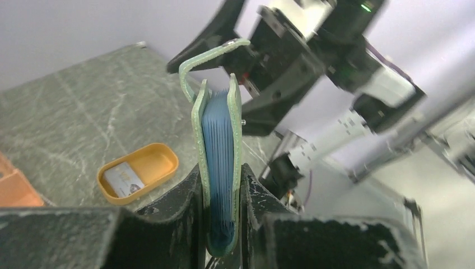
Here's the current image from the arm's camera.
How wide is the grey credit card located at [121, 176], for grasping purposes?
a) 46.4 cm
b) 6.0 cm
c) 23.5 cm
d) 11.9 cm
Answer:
b) 6.0 cm
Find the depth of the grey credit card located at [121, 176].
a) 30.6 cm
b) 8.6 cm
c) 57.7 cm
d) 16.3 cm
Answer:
c) 57.7 cm
